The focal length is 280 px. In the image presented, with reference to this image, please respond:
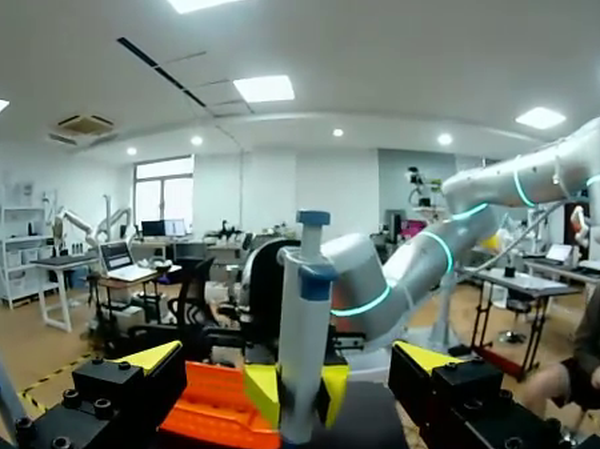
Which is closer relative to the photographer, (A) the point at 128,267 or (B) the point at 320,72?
(A) the point at 128,267

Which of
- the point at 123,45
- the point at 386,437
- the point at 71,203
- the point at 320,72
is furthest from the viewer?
the point at 71,203

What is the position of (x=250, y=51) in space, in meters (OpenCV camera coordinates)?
(-0.421, -1.552, 2.153)

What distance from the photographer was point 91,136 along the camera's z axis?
3510mm

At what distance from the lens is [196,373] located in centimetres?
50.9

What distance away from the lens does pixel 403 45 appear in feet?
6.558

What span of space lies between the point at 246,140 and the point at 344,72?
255.4 centimetres

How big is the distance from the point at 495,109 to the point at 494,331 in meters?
2.787

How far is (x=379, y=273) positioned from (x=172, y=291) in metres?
4.300

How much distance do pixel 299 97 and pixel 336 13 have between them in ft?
5.433

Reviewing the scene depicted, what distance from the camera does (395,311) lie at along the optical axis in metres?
0.400

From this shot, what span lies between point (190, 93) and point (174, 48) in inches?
39.22

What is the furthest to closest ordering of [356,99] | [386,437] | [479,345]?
1. [356,99]
2. [479,345]
3. [386,437]

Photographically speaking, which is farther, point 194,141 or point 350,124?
point 194,141

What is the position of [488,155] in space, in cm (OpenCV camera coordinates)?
(397.6, -151.8, 489.1)

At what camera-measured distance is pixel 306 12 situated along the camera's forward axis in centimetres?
164.5

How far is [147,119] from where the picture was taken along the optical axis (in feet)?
11.211

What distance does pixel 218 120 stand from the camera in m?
3.712

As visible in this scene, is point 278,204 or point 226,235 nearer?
point 226,235

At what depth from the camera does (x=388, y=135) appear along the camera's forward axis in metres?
4.426

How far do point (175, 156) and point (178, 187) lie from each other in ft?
2.140

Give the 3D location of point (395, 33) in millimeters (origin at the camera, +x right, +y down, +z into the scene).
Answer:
(790, -1565, 1835)

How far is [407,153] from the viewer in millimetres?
5214
